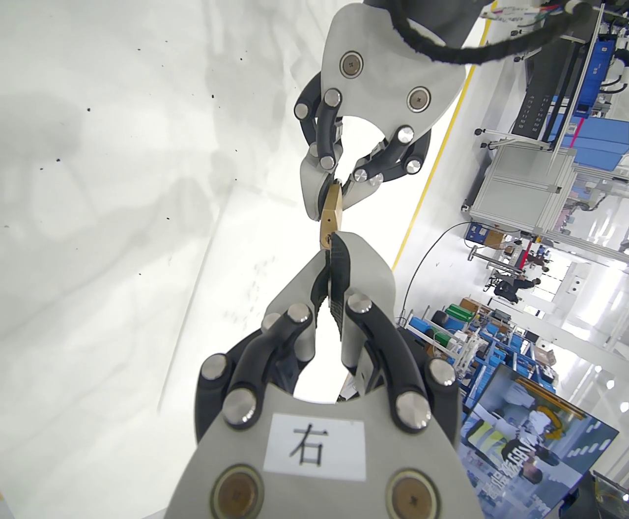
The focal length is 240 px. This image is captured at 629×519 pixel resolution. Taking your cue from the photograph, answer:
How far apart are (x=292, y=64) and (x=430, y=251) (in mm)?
2667

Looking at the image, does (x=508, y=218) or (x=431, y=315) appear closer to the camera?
(x=508, y=218)

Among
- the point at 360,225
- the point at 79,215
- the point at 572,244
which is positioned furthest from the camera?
the point at 572,244

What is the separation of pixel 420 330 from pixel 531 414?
1.312 meters

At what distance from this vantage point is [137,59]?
0.513 ft

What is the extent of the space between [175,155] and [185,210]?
0.050 metres

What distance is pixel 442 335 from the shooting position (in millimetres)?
2927

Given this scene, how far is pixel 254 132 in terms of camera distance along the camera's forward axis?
0.233 m

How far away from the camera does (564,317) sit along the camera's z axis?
4.509 meters

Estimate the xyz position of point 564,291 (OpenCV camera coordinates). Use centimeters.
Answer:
(505.4, 90.1, 456.2)

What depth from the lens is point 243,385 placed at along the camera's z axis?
66mm

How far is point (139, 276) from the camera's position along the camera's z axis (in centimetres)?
21.3

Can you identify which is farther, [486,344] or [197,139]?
[486,344]

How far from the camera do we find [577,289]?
4.415 meters

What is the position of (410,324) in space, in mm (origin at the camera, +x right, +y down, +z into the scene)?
(1080, 906, 2773)

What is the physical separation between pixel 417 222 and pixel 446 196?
1.708 feet

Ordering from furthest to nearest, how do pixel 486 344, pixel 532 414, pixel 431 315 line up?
1. pixel 486 344
2. pixel 431 315
3. pixel 532 414

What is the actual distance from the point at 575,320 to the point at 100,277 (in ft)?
23.064

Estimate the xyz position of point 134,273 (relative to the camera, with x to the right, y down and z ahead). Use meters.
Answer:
(-0.174, 0.024, 0.209)

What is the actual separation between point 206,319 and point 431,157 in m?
0.485

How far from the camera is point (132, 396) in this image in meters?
0.247

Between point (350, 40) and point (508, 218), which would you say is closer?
point (350, 40)

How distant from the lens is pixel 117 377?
0.229m
